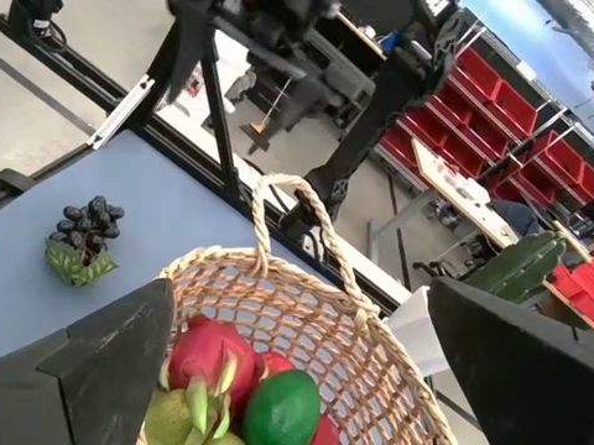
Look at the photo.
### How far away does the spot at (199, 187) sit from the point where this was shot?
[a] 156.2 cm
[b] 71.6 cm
b

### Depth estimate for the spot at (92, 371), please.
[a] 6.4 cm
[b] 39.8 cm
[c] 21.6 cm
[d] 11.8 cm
a

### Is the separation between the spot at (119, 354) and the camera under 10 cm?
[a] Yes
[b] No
a

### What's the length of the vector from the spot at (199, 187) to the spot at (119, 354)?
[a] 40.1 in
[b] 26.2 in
b

